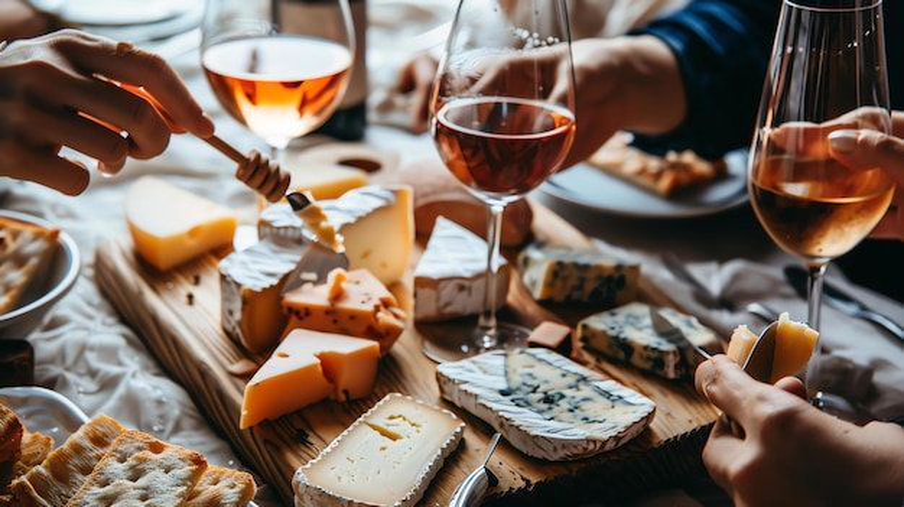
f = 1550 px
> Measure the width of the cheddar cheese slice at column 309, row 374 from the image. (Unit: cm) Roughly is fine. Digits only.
5
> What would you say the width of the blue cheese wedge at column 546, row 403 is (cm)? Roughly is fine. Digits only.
7
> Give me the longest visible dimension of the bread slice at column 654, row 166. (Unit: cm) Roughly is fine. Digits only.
11
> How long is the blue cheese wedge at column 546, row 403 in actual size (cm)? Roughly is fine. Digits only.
14
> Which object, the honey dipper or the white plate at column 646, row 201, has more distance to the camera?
white plate
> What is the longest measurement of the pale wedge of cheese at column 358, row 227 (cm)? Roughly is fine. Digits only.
12
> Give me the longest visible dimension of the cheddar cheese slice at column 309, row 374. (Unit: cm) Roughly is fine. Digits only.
10
